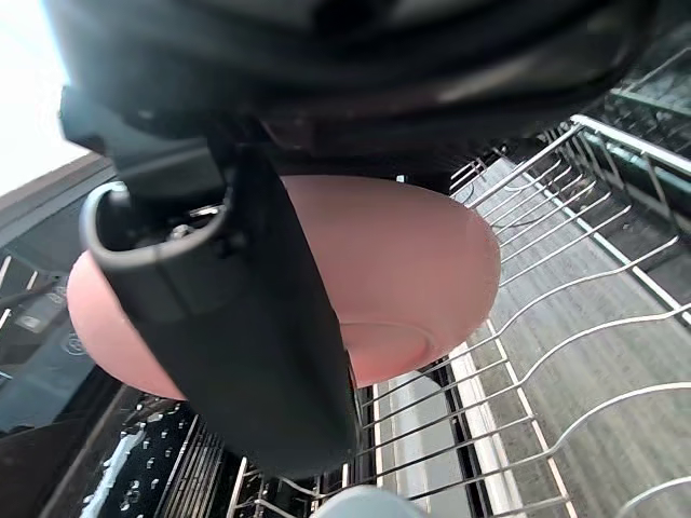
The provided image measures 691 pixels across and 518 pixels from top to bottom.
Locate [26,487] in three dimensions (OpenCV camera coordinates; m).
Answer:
(-0.162, 0.112, 0.159)

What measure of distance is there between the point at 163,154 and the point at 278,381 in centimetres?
4.3

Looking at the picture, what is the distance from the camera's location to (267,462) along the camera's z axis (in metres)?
0.08

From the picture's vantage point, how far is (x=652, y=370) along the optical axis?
50.4 cm

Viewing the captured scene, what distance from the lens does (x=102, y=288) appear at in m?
0.09

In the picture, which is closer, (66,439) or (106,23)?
(106,23)

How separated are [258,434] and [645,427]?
636 mm

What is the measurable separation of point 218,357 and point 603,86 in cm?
7.5

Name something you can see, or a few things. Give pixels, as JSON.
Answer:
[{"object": "pink dish", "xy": [416, 275]}]

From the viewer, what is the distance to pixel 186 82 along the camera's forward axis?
4.4 centimetres

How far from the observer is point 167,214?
0.05m

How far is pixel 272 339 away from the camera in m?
0.06

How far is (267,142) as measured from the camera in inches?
2.18

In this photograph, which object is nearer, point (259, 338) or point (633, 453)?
point (259, 338)

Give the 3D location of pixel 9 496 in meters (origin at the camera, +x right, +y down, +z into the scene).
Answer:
(-0.164, 0.112, 0.151)

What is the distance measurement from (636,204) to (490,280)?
20.4 cm

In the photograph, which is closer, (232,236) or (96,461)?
(232,236)

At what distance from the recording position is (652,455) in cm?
44.7
